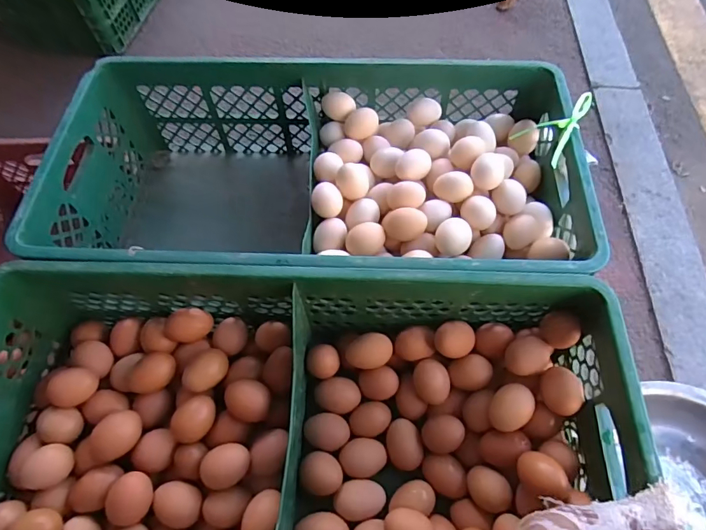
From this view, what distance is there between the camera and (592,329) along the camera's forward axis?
46.1cm

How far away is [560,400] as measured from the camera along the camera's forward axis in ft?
1.534

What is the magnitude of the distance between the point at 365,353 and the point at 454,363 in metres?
0.105

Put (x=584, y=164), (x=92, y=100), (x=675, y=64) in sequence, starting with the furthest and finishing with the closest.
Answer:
1. (x=675, y=64)
2. (x=92, y=100)
3. (x=584, y=164)

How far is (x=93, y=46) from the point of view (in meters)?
1.089

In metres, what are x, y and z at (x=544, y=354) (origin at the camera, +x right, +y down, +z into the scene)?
(0.206, 0.096, 0.485)

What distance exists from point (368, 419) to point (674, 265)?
2.225 ft

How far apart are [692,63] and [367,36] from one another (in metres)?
0.834

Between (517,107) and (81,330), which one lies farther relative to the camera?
(517,107)

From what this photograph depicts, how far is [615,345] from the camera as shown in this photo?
0.422 meters

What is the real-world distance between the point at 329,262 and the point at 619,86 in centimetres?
98.7

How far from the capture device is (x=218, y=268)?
1.546ft

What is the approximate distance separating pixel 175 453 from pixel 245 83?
48.2cm

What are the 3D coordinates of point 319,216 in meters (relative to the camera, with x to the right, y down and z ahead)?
(-0.041, -0.060, 0.563)

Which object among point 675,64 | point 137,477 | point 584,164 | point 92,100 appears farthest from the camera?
point 675,64

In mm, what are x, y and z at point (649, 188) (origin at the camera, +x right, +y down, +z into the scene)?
(609, -157, 920)

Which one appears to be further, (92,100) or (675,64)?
(675,64)

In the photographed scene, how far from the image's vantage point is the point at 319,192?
0.559 meters

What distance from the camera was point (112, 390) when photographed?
0.517 meters

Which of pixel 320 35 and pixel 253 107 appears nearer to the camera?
pixel 253 107

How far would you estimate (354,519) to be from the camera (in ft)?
1.603

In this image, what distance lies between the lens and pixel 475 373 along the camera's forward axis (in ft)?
1.684

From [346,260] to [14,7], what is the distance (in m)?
1.144
